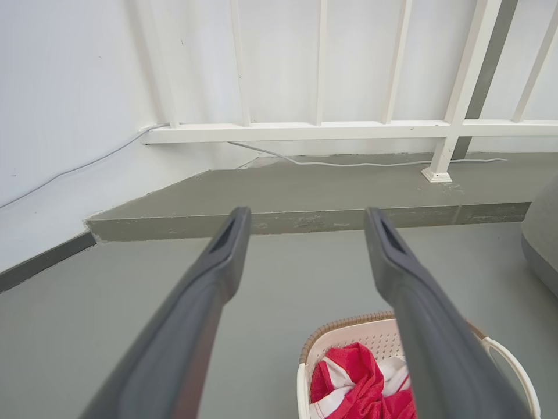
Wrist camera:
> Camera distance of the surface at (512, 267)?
661 millimetres
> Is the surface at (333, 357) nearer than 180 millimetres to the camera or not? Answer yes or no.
no
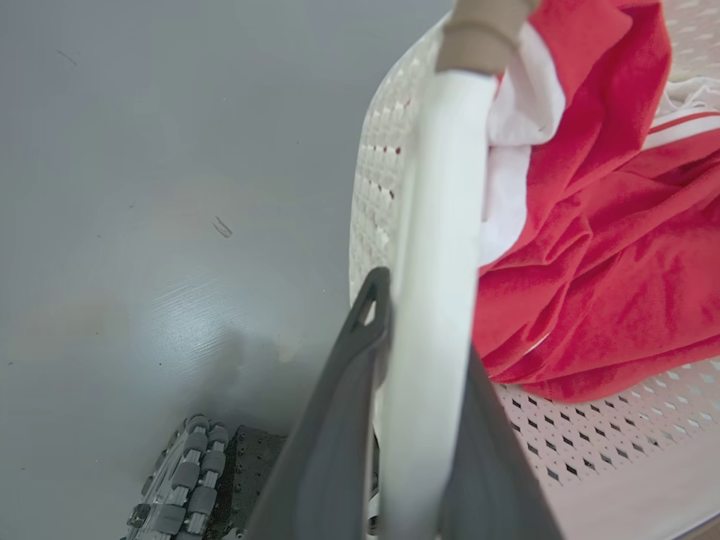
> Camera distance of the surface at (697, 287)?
176 millimetres
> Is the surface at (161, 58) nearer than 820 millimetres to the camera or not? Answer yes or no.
yes
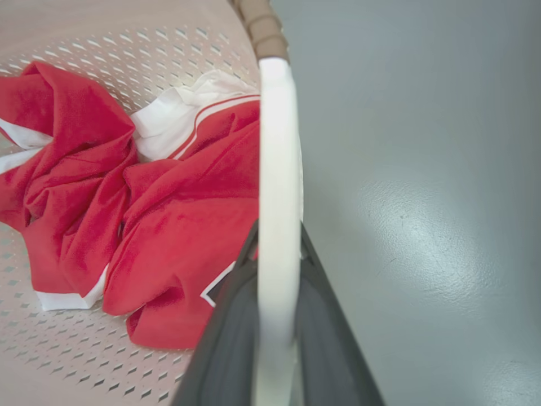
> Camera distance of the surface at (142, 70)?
188 millimetres
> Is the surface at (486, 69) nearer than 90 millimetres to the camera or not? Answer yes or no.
no
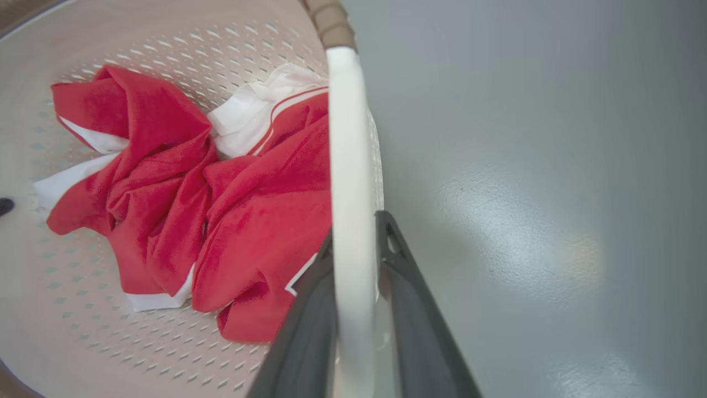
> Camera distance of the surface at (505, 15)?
187 millimetres
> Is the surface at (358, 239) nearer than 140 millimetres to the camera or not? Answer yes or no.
yes
